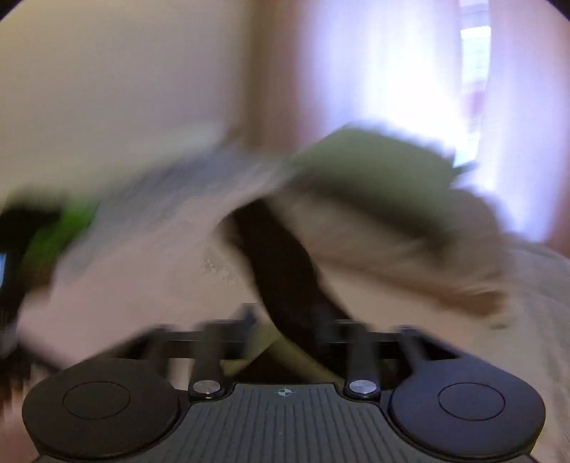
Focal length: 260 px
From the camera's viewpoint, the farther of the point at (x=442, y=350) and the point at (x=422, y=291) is the point at (x=422, y=291).
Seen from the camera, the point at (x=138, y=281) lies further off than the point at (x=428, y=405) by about 463 millimetres.
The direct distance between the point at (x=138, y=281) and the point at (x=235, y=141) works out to 1218 millimetres.
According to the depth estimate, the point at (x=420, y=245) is 516 millimetres from the camera.
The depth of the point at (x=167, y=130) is 1118 millimetres.
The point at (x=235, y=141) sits 1493 millimetres from the camera.
